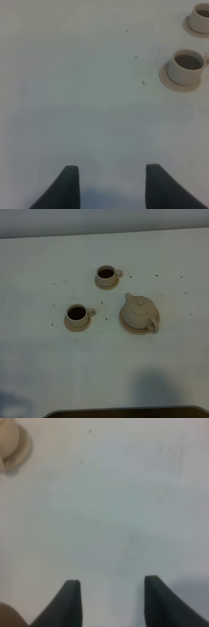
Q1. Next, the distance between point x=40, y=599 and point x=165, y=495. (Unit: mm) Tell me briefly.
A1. distance from point x=40, y=599 to point x=165, y=495 is roughly 240 millimeters

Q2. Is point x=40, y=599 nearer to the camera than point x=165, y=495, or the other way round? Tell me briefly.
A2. Looking at point x=165, y=495 and point x=40, y=599, what sits nearer the lens is point x=40, y=599.

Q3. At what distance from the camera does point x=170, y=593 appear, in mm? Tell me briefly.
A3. Point x=170, y=593 lies at roughly 99 millimeters from the camera.

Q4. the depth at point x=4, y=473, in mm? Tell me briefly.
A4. In this image, the depth of point x=4, y=473 is roughly 431 millimeters.

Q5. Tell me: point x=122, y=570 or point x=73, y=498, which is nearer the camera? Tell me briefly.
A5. Between point x=122, y=570 and point x=73, y=498, the one more in the foreground is point x=122, y=570.

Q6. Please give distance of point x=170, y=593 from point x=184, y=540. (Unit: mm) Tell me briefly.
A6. The estimated distance from point x=184, y=540 to point x=170, y=593 is 295 millimeters.

